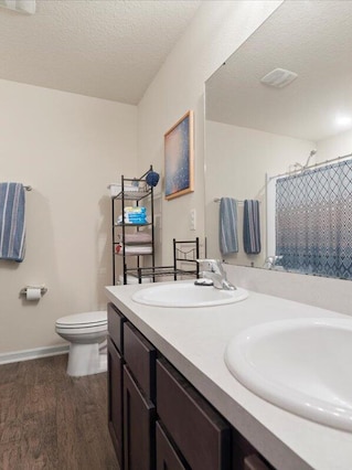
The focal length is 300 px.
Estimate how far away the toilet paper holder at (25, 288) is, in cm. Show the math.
Endpoints: (19, 290), (47, 291)
Physical size ≈ 23.3 cm
Apparent size = √((47 - 19)² + (291 - 290)²) = 28 px
Distance = focal length · physical size / apparent size = 300 · 23.3 / 28 = 249.6 cm
